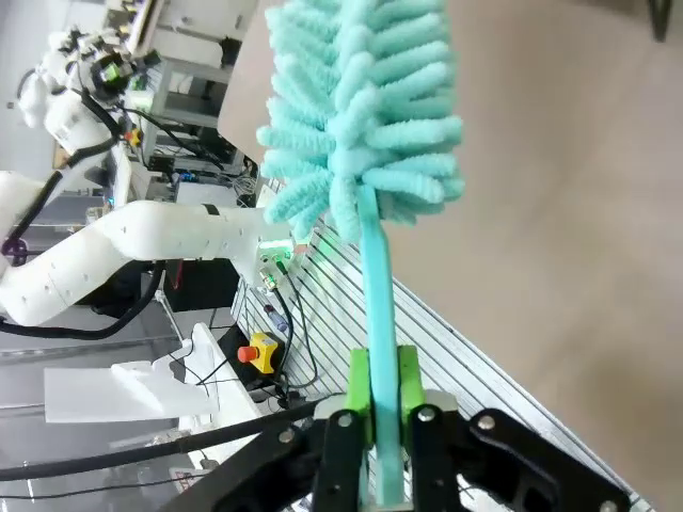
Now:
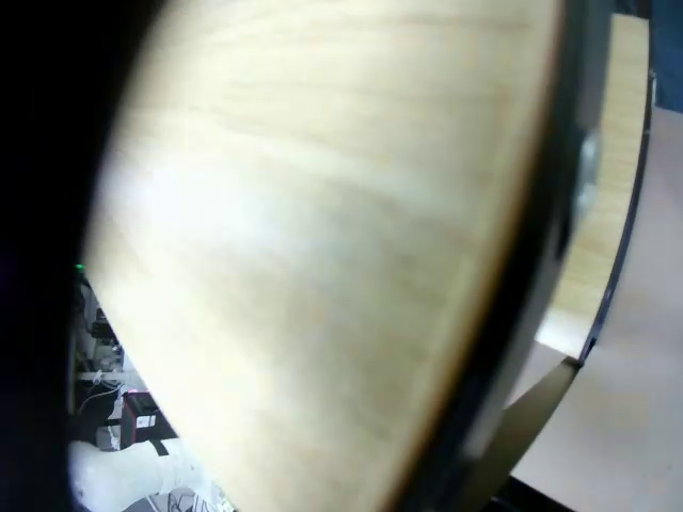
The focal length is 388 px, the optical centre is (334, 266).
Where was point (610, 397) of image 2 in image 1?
[652, 114]
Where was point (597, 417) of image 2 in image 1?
[643, 133]
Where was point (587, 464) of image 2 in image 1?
[643, 185]
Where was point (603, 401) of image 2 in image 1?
[646, 118]
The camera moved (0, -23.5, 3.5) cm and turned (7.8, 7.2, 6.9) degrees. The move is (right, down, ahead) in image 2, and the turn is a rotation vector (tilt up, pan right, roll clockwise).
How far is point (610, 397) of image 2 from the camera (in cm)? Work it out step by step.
Match in image 1: (652, 114)
Lens distortion: too large to triangulate
Estimated depth ≈ 24.8 cm
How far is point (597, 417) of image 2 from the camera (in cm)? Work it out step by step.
Match in image 1: (643, 133)
Lens distortion: too large to triangulate
Estimated depth ≈ 25.5 cm
